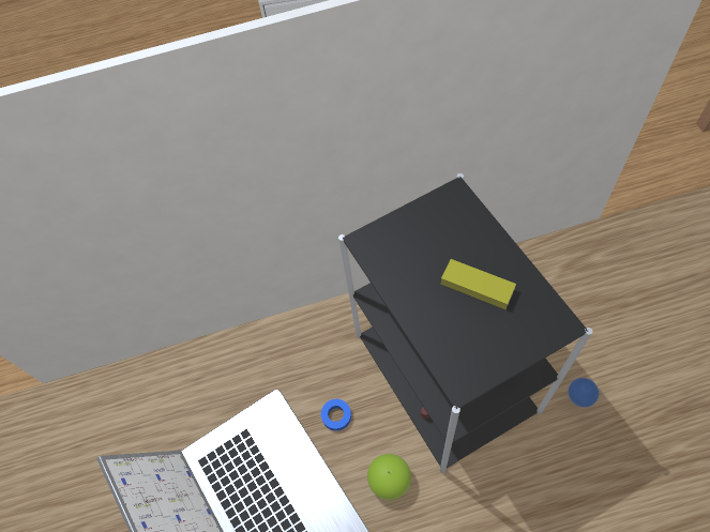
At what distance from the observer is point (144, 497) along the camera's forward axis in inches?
43.49

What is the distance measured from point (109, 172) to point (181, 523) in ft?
2.265

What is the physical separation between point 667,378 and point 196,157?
1047mm

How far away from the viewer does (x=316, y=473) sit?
4.058 ft

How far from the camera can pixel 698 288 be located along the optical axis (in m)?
1.377

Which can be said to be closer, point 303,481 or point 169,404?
point 303,481

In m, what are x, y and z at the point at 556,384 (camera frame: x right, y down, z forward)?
(0.345, 0.204, 1.117)

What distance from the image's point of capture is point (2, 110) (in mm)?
1106

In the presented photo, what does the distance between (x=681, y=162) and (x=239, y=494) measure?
1.954m

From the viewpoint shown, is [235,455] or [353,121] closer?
[235,455]

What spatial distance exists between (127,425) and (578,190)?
1389mm

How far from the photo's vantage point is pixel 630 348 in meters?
1.324

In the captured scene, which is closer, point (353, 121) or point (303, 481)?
point (303, 481)

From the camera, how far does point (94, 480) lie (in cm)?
127.3

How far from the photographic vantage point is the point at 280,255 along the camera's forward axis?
5.750ft

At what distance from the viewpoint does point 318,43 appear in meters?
1.183

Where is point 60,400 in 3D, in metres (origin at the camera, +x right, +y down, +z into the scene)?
(-0.620, 0.284, 1.358)
